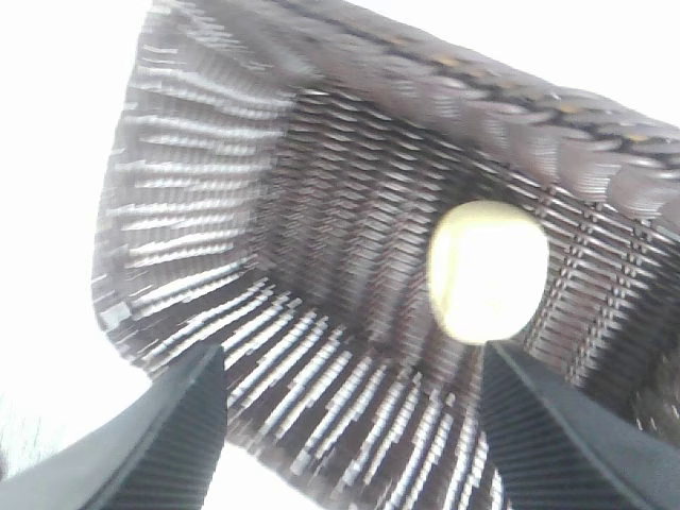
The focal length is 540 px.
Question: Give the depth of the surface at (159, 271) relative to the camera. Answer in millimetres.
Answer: 272 millimeters.

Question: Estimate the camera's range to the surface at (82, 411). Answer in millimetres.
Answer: 325 millimeters.

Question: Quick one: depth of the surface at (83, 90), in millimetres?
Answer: 280 millimeters.

